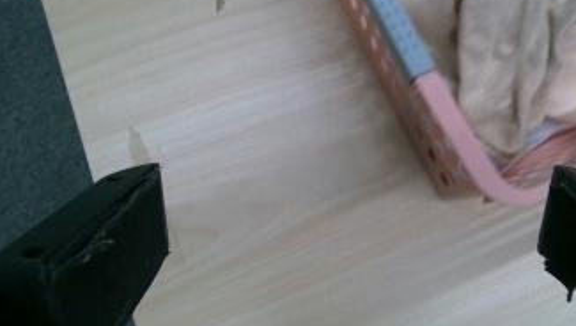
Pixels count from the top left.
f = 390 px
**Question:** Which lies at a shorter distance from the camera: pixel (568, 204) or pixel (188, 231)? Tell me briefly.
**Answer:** Pixel (568, 204), by the look of it.

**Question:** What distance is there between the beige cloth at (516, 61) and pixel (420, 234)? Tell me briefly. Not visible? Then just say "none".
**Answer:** Just about 110 mm.

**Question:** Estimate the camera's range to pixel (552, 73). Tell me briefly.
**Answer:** It's 183 mm away.

